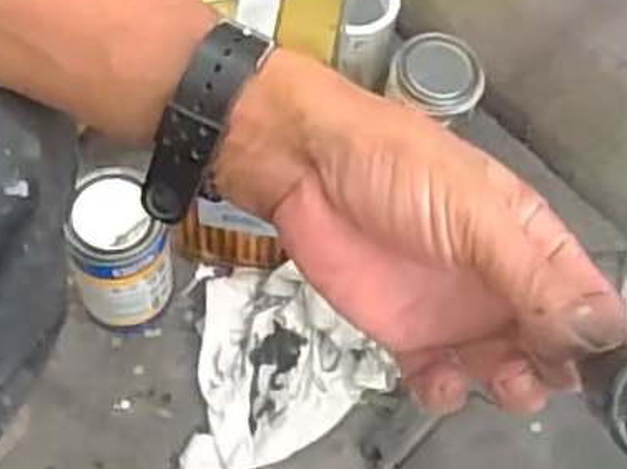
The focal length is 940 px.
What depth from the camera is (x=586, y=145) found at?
0.793 meters

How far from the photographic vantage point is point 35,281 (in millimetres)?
404

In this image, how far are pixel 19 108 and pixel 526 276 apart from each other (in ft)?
0.689

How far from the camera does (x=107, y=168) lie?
0.640m

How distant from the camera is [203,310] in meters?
0.762

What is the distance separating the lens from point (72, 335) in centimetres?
73.3

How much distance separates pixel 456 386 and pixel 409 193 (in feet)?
0.297

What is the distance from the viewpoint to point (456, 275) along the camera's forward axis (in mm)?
348

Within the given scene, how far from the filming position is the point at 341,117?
0.328 m

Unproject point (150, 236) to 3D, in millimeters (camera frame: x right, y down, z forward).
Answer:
(-108, 1, 623)

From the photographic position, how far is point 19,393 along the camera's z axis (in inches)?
18.11

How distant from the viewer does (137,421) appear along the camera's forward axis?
2.360ft

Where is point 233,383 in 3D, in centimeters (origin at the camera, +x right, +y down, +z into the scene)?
(-6.0, 11.0, 72.2)

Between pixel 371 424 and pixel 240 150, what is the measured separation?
433 mm

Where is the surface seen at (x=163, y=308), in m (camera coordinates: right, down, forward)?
(-0.117, 0.056, 0.742)
